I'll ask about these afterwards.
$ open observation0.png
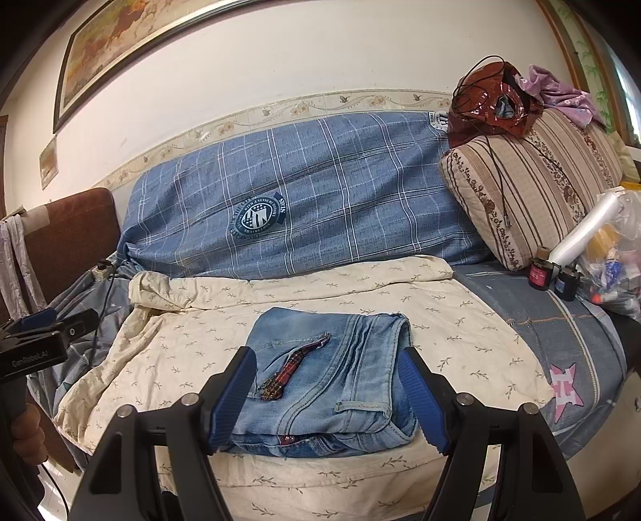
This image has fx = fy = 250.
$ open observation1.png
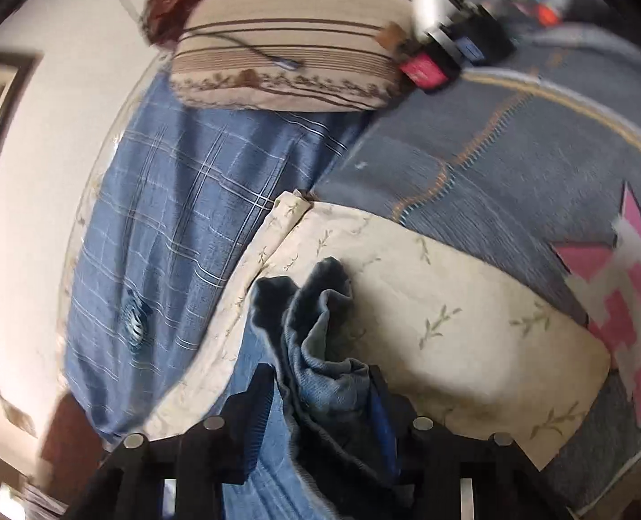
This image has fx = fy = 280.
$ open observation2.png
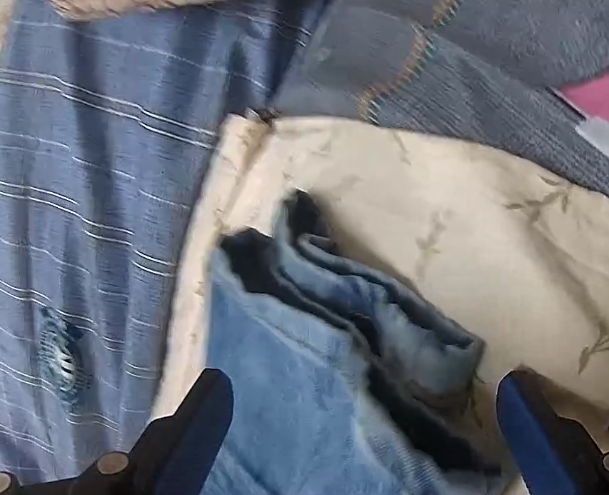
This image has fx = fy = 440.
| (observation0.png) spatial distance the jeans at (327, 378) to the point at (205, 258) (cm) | 51.2 |
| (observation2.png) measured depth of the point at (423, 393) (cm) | 12.5 |
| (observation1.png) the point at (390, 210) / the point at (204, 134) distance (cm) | 43.3 |
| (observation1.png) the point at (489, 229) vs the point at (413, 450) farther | point at (489, 229) |
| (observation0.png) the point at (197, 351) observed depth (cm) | 40.6 |
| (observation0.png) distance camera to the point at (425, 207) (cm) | 57.9 |
